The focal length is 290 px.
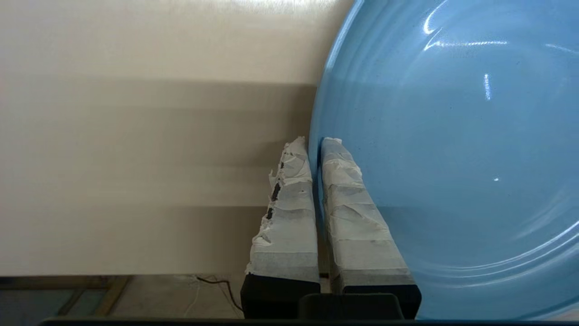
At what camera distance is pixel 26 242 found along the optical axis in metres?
0.150

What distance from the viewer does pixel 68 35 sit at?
0.389 feet

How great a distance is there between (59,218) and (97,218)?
19mm

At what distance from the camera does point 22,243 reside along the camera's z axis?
0.151 m

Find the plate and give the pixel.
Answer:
(452, 158)

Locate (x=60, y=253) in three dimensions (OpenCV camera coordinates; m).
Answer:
(-0.122, 0.046, 0.154)

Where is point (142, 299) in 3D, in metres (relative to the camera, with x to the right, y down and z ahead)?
(-0.648, 0.579, 1.272)

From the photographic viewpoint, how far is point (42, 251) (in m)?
0.153

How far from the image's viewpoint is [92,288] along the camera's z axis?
1.080 metres

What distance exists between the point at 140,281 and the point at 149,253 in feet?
4.250

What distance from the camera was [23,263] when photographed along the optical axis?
15.4 cm

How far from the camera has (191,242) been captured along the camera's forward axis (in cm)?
15.8

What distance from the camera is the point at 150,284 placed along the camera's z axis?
4.084ft
